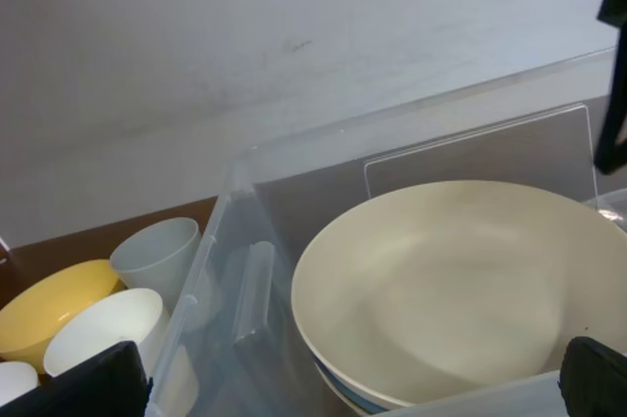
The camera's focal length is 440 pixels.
Teleop check — nudging the hand 100 millimeters forward, would it still be short of the yellow bowl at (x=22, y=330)? True or false?
True.
Please report the left/right offset of the yellow bowl from the gripper. [mm] Digits only. Positive means left.
+314
